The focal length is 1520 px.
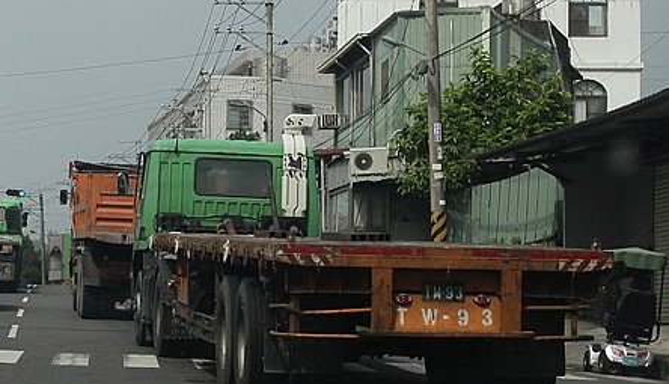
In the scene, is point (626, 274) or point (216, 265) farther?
point (626, 274)

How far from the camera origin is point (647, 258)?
21.5 m

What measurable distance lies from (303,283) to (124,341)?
440 inches

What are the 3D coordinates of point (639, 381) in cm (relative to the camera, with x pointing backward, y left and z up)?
(-1838, -361, -225)

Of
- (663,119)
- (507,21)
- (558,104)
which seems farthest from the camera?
(507,21)

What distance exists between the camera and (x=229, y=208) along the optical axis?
22544mm

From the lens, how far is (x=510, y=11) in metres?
52.0

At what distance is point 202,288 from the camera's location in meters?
16.4

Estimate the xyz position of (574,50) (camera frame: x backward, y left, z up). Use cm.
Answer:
(-6720, -1052, 622)

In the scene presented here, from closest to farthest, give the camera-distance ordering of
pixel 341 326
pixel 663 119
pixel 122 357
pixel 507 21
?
pixel 341 326, pixel 122 357, pixel 663 119, pixel 507 21

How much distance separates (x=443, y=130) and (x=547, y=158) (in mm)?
4658

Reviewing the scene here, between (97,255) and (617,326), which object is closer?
(617,326)

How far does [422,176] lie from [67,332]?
44.5 ft

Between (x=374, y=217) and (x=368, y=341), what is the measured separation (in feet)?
122

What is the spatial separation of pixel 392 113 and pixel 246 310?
113ft

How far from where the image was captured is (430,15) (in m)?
30.0

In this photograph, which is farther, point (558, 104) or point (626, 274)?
point (558, 104)

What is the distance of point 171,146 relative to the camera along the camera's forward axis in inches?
893

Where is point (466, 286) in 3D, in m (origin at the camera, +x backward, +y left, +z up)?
(-12.25, -1.05, -0.76)

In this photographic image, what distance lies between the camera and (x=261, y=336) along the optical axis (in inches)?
510

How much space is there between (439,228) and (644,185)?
14.0 ft

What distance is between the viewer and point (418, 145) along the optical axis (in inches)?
1441

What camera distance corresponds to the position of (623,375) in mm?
19515
